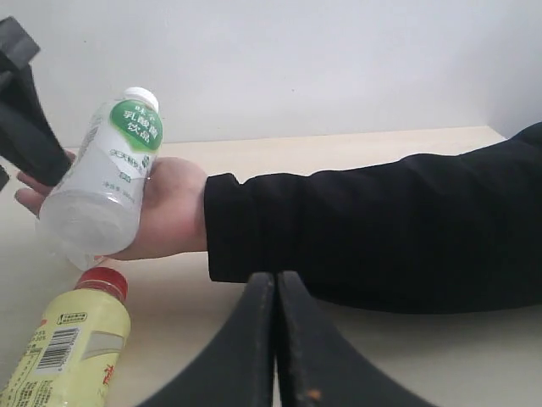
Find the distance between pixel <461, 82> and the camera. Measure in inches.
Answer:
roughly 26.7 in
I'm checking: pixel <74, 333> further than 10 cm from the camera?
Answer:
yes
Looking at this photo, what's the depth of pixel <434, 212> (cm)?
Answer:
roughly 28.1 cm
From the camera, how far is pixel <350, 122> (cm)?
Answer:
roughly 70.3 cm
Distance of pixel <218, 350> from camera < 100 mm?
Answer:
yes
